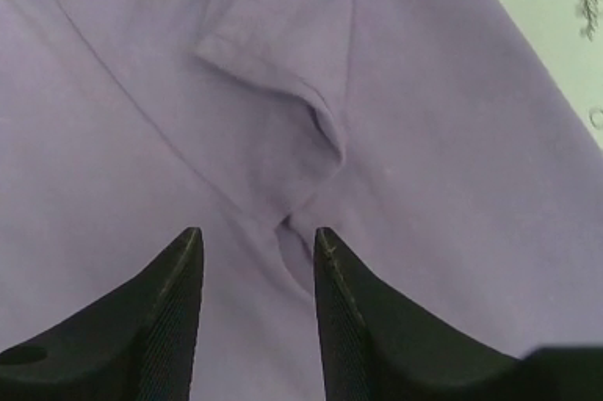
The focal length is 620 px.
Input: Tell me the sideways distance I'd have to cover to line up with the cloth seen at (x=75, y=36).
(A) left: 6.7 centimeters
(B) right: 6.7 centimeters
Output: A
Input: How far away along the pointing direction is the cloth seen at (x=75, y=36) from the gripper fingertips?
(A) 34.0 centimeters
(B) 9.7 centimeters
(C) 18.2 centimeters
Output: B
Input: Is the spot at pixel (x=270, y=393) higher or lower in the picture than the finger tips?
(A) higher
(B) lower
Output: B
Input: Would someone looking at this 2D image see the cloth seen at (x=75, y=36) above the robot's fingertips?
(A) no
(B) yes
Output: B
